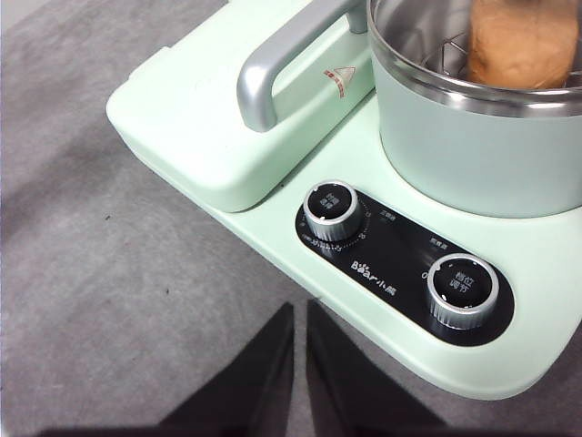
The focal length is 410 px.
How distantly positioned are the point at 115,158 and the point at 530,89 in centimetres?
39.1

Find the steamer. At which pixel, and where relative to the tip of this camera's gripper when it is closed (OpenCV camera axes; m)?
[473, 137], offset (0.081, -0.067, 0.069)

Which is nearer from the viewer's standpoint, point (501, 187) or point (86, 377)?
point (501, 187)

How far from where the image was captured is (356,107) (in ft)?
1.012

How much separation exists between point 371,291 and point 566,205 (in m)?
0.115

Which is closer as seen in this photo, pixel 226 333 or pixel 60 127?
pixel 226 333

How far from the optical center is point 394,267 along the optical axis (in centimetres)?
23.4

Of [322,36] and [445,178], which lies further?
[322,36]

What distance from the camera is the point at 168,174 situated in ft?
1.017

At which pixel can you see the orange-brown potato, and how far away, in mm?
[521, 41], 199 mm

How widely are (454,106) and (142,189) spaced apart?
308 millimetres

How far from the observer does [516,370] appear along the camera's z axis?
0.634ft

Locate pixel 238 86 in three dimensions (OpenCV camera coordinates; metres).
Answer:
(-0.037, -0.082, 0.257)

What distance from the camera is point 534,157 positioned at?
0.623 feet

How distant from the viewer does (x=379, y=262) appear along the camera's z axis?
23.7 centimetres

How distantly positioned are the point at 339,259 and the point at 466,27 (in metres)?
0.173

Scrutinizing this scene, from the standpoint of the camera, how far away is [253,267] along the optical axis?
1.055 ft

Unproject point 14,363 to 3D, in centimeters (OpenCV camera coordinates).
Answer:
(-22.3, 11.5, 32.2)

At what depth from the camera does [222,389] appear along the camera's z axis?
7.6 cm
